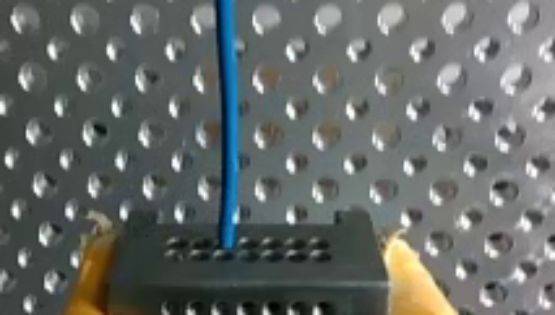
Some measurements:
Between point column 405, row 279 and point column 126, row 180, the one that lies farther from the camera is point column 126, row 180.
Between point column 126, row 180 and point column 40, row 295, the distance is 6.0 cm.
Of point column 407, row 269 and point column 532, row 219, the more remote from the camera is point column 532, row 219.
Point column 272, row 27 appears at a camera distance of 25.5 cm.
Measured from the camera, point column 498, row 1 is 25.0 cm away.
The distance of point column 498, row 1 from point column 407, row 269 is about 14.8 cm.
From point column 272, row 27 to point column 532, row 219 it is 11.3 cm.
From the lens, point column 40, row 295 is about 29.3 cm away.
